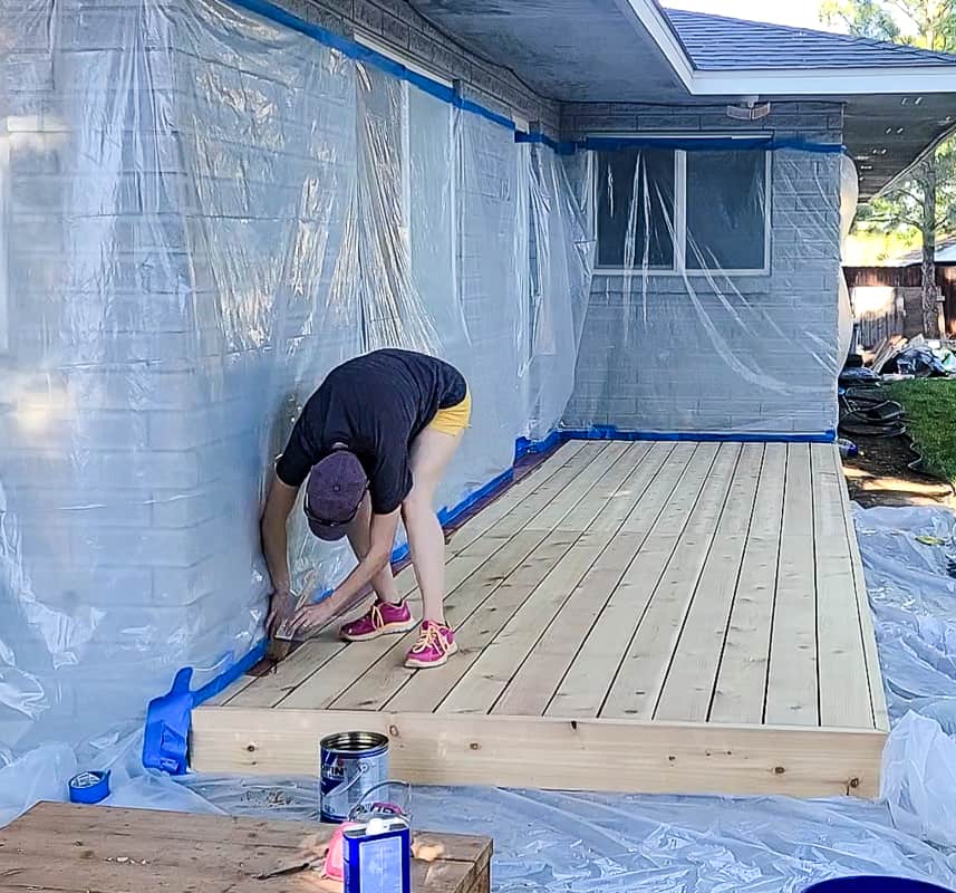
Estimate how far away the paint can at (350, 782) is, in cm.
304.1
